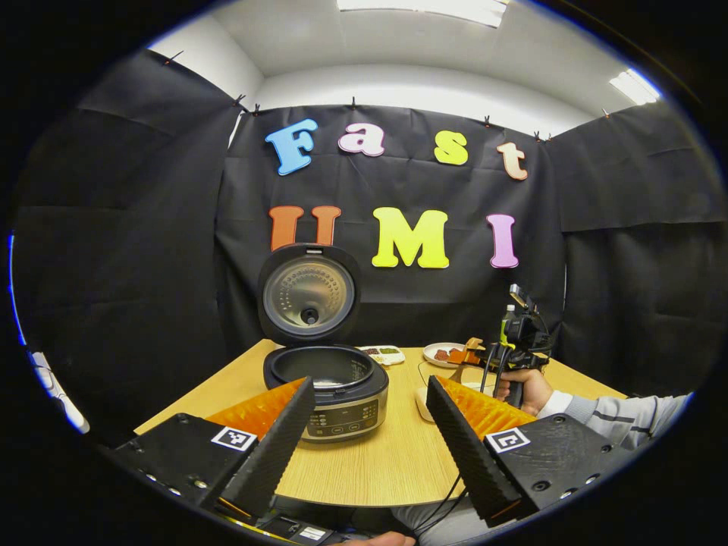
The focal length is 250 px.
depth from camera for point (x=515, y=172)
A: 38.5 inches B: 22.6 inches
A: 38.5 inches
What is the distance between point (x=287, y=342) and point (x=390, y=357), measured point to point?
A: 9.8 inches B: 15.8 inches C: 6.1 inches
B: 15.8 inches
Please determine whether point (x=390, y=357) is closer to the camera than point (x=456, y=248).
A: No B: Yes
B: Yes
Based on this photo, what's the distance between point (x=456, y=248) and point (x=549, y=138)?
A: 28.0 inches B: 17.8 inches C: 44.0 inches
C: 44.0 inches
